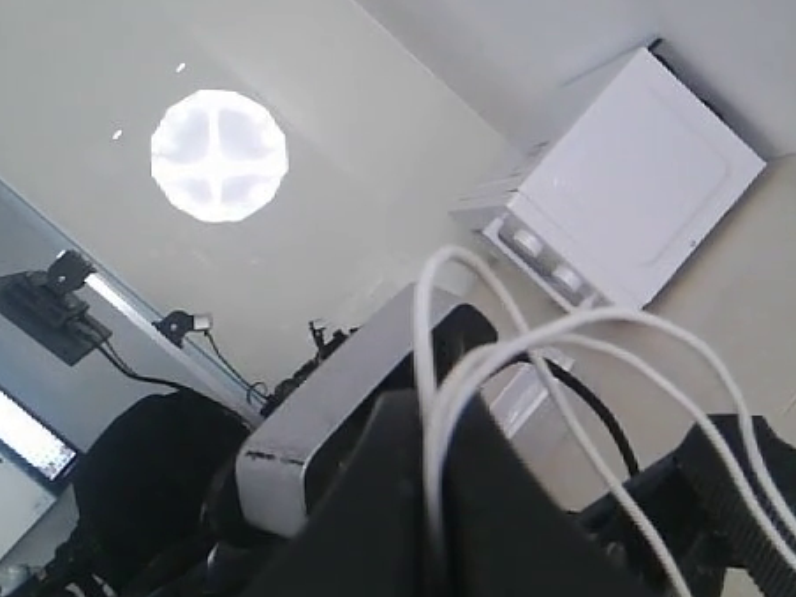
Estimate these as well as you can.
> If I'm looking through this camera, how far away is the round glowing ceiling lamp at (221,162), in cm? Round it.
Roughly 218 centimeters from the viewpoint.
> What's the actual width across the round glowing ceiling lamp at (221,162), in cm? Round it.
Somewhere near 33 centimeters.
